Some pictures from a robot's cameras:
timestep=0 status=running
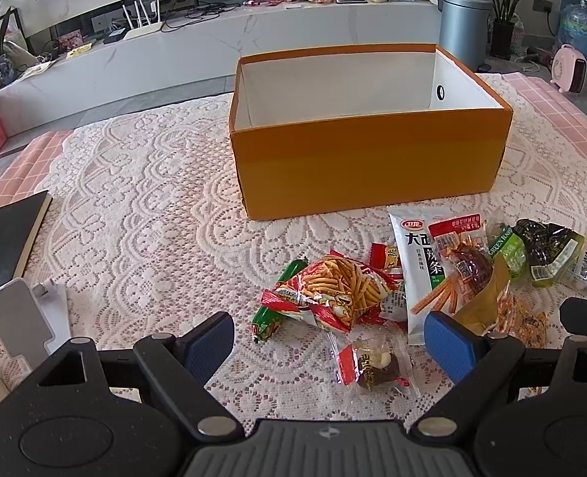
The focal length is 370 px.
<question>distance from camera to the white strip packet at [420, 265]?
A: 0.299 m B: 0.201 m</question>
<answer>A</answer>
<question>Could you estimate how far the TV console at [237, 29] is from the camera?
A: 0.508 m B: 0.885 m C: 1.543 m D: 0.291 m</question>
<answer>C</answer>
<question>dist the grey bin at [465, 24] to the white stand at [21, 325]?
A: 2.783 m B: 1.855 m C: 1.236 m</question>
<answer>B</answer>
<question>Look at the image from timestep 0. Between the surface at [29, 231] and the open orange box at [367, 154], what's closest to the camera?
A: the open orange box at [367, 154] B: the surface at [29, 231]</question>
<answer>A</answer>
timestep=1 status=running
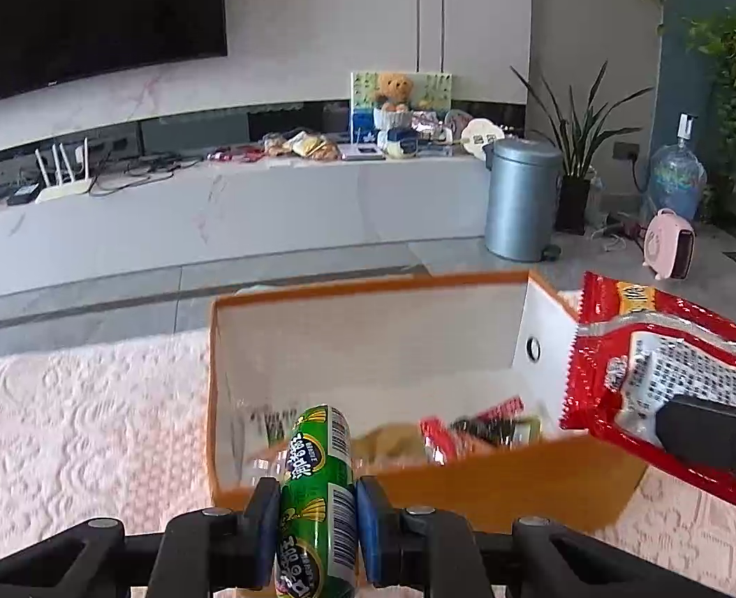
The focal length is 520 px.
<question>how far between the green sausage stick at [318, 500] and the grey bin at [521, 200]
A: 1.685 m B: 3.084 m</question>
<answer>A</answer>
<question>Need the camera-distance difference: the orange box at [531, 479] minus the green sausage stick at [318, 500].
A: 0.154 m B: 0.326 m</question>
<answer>A</answer>
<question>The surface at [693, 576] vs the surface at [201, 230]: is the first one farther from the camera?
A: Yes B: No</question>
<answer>B</answer>
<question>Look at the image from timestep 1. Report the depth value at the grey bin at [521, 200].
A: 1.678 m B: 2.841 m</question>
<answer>A</answer>
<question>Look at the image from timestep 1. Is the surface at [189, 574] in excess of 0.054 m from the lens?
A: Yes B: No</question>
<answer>A</answer>
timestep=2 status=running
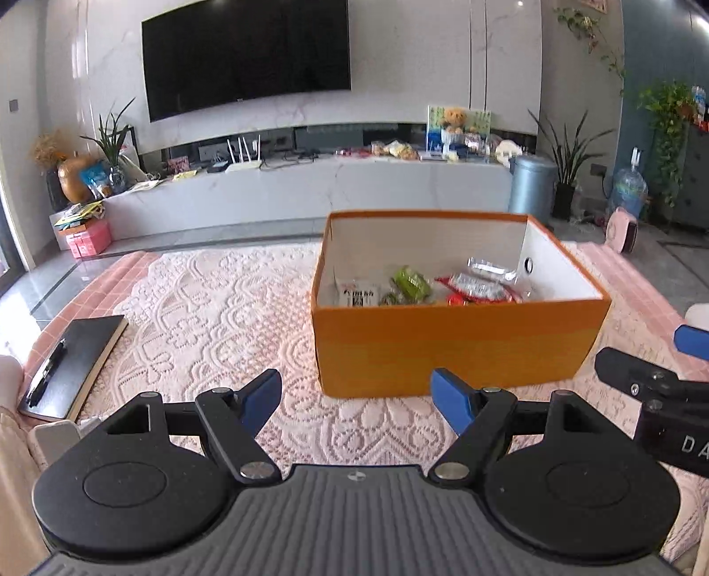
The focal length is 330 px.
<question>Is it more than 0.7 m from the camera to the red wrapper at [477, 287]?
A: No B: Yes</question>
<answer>A</answer>
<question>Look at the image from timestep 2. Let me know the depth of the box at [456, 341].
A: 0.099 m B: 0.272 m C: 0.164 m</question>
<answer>B</answer>
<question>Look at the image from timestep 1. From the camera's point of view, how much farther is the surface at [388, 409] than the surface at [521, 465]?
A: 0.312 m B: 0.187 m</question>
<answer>B</answer>
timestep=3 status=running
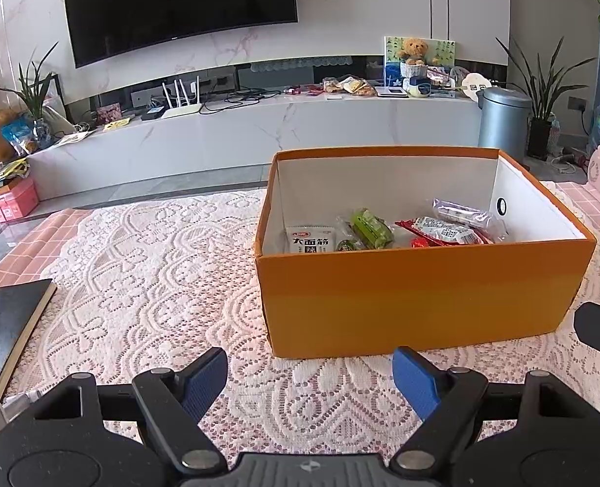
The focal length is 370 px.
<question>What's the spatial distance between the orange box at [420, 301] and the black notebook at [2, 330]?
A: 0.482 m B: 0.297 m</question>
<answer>A</answer>
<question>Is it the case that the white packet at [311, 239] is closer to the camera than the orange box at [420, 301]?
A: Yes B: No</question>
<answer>B</answer>
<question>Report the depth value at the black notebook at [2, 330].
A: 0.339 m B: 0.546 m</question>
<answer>A</answer>
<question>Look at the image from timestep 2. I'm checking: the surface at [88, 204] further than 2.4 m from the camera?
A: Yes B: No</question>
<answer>B</answer>
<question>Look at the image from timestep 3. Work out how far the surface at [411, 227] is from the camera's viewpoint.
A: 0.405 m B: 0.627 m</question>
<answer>A</answer>
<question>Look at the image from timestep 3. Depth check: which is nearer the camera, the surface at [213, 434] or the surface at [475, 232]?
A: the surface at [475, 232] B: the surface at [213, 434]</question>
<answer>B</answer>
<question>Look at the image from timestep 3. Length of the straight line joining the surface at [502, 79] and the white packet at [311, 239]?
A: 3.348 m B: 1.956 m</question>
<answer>B</answer>
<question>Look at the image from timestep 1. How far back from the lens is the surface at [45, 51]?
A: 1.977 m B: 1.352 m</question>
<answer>B</answer>
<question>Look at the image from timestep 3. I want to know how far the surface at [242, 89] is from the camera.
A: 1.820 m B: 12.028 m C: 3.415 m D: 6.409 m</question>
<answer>A</answer>
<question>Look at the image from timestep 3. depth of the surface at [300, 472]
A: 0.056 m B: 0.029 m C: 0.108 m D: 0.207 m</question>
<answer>A</answer>
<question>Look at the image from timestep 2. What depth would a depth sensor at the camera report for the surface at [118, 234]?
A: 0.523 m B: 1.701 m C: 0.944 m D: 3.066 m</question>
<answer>B</answer>
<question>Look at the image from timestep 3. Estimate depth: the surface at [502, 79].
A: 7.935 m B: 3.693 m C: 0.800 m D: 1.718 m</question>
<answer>D</answer>
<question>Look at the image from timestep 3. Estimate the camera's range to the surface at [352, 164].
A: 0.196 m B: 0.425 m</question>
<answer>B</answer>
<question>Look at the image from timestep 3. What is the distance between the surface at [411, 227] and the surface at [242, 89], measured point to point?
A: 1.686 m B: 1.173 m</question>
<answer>A</answer>
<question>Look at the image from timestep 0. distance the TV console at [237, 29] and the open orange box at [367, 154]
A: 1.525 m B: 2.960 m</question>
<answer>A</answer>
